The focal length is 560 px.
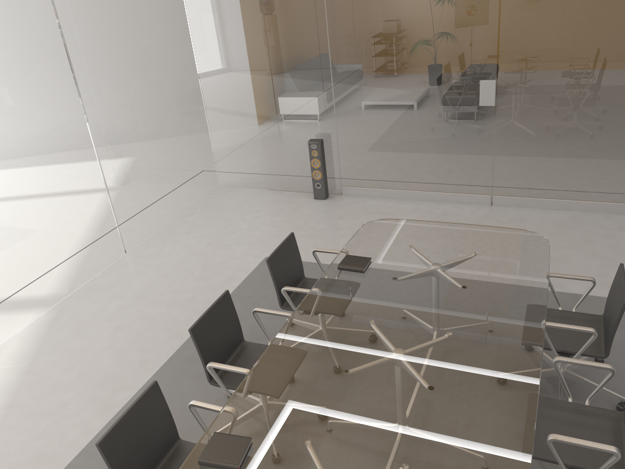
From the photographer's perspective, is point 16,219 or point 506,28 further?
point 506,28

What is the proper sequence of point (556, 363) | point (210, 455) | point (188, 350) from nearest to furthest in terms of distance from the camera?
1. point (210, 455)
2. point (556, 363)
3. point (188, 350)

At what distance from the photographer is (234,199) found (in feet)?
22.7

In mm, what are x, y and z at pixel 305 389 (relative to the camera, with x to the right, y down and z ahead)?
(-34, 749, 2709)

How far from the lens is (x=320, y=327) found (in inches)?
124

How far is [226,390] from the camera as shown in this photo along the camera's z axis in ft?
10.3

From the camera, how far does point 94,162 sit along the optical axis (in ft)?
17.6

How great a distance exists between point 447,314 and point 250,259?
8.96ft

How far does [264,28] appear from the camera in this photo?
241 inches

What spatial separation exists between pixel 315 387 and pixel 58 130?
11.7 feet

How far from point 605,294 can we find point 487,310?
70.5 inches

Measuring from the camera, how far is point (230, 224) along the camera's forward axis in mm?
6269

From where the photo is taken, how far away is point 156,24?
599 cm

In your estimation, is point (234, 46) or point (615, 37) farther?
point (234, 46)

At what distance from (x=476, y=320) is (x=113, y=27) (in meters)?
4.43

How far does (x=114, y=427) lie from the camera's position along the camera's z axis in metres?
2.52

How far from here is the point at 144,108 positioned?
5.94m

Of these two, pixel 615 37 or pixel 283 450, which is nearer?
pixel 283 450

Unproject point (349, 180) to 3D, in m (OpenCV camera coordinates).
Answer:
(0.44, -0.63, 6.55)

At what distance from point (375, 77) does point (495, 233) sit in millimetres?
2621

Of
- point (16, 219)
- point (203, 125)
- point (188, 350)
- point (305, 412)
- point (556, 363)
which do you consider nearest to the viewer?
point (305, 412)

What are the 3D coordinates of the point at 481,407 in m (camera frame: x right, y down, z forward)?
(0.75, 0.77, 2.49)

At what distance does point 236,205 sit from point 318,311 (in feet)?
12.0
